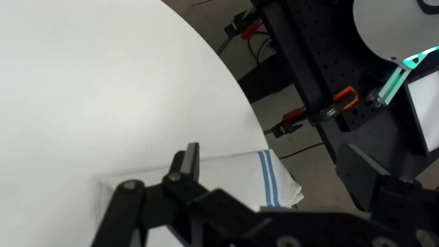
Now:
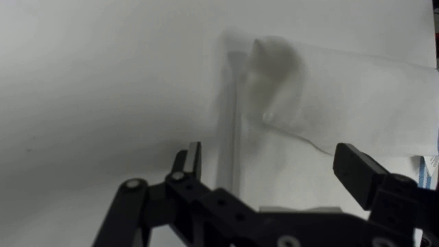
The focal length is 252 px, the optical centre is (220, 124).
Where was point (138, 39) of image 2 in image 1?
[51, 194]
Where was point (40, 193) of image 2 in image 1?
out of view
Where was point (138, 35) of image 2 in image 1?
[51, 192]
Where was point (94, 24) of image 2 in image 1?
[29, 193]
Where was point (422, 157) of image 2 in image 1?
hidden
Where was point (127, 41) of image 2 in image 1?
[45, 197]
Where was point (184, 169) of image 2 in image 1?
on the gripper
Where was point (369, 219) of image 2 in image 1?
on the gripper
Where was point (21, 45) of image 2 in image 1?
out of view
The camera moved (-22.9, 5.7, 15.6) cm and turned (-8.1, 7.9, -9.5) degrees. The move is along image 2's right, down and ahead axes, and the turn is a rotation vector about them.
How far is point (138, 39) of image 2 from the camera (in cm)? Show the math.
Match in image 1: (51, 194)
Lens distortion: small
Without the rotation = (51, 194) rotated by (8.1, -7.9, 9.5) degrees = (-8, 129)
Disparity in x = -8 - 138 = -146 px
Pixels from centre = -8 - 220 = -228 px
Depth = (focal length · move right - pixels from centre · move ahead) / disparity = (252 · (-22.9) - (-228) · 15.6) / (-146) = (-5770.8 - (-3556.8)) / (-146) = -2214 / (-146) = 15.2 cm
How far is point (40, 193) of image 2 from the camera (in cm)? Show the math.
Match in image 1: out of view, so can't triangulate
Estimated depth ≈ 13.2 cm
